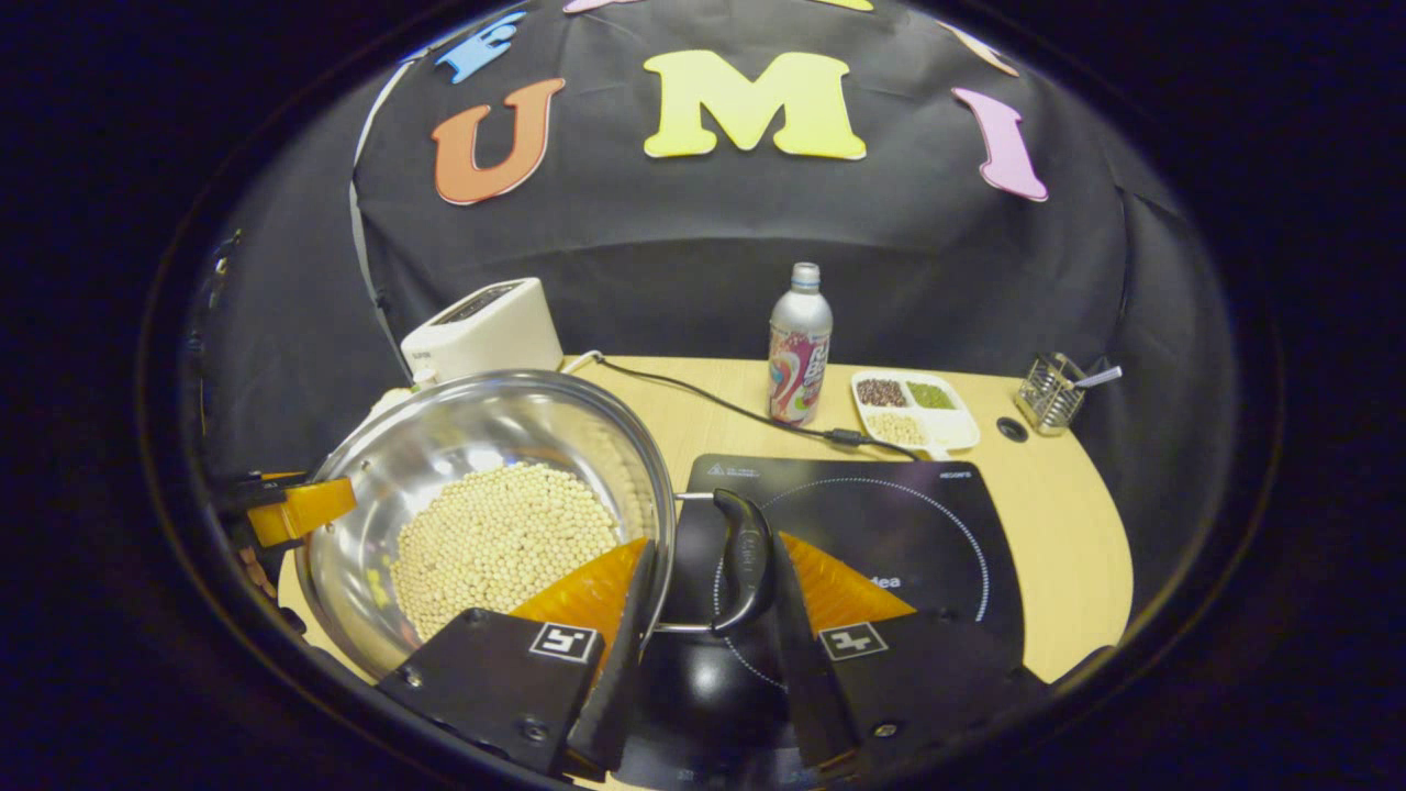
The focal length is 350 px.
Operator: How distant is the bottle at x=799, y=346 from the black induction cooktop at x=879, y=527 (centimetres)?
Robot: 21
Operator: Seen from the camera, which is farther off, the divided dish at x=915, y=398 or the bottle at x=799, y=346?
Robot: divided dish
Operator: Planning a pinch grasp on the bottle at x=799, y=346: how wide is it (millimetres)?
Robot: 65
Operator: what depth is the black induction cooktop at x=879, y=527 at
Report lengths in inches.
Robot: 9
